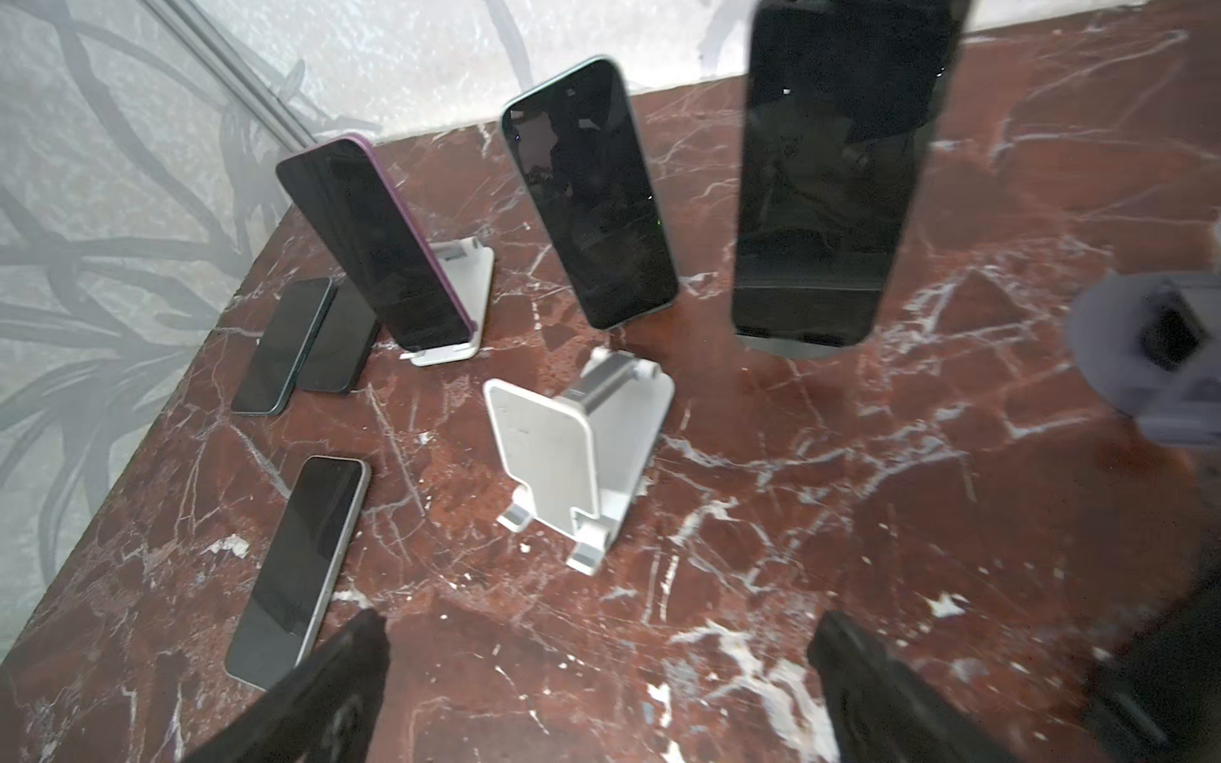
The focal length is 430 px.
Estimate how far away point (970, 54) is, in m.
0.322
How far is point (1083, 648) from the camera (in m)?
0.178
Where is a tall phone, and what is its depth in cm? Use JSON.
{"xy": [570, 128], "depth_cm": 23.4}
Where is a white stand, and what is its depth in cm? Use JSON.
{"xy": [574, 443], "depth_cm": 20.2}
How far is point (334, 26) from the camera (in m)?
0.495
